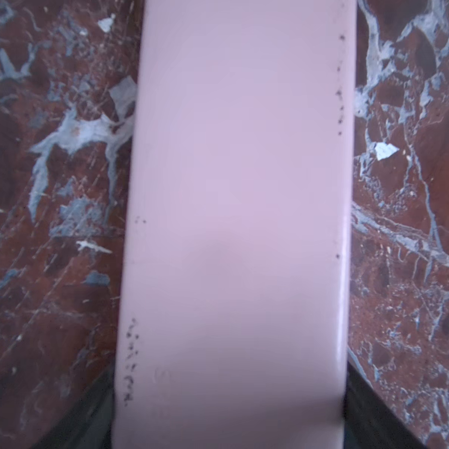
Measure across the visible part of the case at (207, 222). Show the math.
True size ≈ 7.1 cm
Edges: (127, 220), (350, 228)
Apparent size = √((350 − 127)² + (228 − 220)²) = 223 px
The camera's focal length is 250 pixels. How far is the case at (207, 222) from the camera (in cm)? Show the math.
Distance from the camera = focal length × true size ÷ apparent size = 250 × 7.1 ÷ 223 = 8.0 cm
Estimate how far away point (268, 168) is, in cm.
8.2
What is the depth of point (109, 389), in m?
0.082
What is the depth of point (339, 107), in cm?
8.5
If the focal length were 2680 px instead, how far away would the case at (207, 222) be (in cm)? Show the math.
Distance from the camera = focal length × true size ÷ apparent size = 2680 × 7.1 ÷ 223 = 85.3 cm
